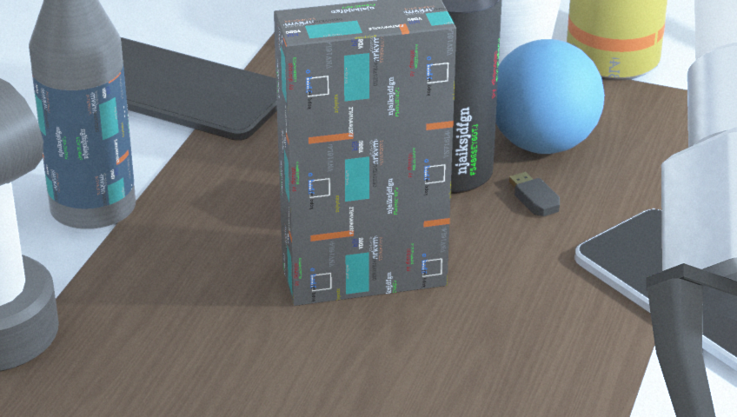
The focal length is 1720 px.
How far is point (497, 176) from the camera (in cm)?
108.2
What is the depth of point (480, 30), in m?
0.999
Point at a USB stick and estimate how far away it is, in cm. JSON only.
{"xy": [535, 195], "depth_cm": 105.0}
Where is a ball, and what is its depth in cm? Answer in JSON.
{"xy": [547, 96], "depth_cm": 105.6}
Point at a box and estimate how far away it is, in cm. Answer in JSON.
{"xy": [364, 147], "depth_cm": 92.3}
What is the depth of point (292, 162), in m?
0.919
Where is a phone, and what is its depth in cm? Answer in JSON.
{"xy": [196, 91], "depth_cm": 115.0}
